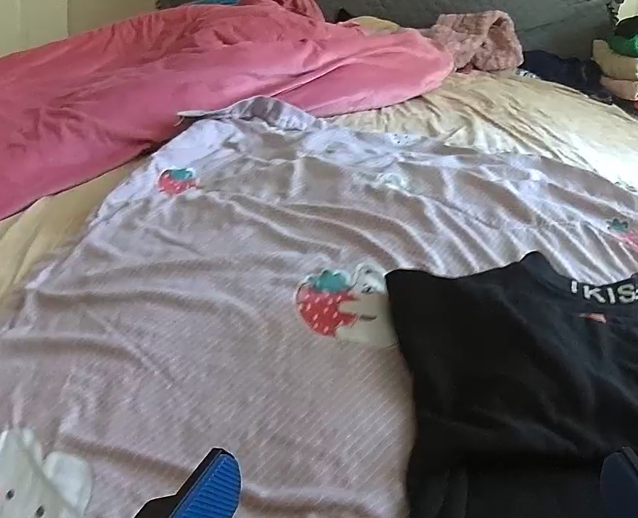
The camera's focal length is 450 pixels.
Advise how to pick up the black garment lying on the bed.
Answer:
Pinch an edge and lift gently.
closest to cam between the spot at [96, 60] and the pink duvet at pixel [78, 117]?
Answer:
The pink duvet at pixel [78, 117]
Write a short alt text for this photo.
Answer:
A black garment on a strawberry-print cloth spread across a bed.
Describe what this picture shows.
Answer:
A black garment lies on a pale strawberry-patterned cloth spread over a bed, with a bunched pink cover behind it and blue-padded gripper tips at the bottom edge.
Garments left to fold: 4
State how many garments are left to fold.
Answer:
4 garments
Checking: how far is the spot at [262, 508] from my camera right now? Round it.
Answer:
21 cm
